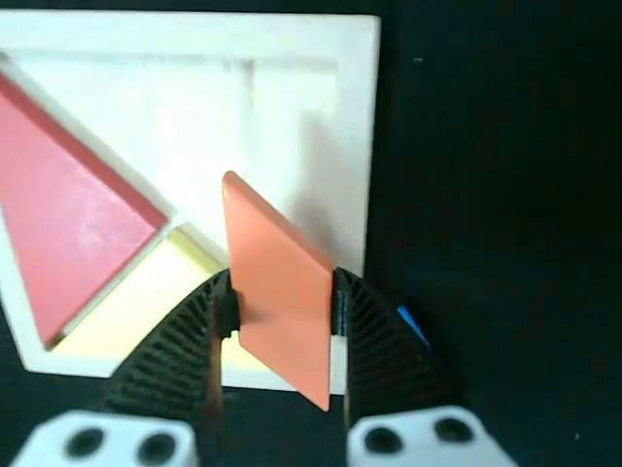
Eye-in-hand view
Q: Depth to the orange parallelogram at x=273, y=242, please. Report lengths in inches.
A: 4.5 inches.
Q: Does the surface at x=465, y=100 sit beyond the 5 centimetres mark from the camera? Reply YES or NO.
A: YES.
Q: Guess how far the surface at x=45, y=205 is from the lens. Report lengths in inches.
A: 5.5 inches.
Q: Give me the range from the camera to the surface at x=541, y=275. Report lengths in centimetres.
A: 14.1 centimetres.
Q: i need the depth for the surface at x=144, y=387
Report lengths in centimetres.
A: 8.7 centimetres.
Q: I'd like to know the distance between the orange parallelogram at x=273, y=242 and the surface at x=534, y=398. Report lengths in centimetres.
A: 11.8 centimetres.
